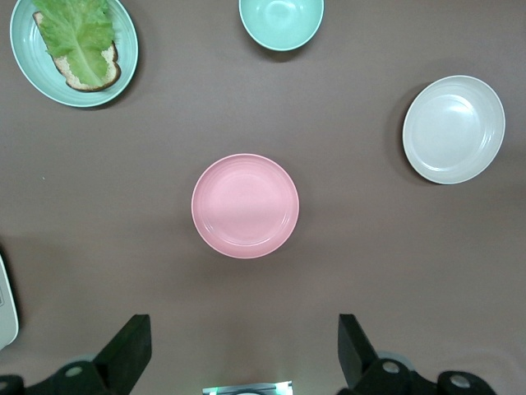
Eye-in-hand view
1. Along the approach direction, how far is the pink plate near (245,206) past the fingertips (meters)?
0.446 meters
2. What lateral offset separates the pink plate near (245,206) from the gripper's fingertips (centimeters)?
2.9 centimeters left
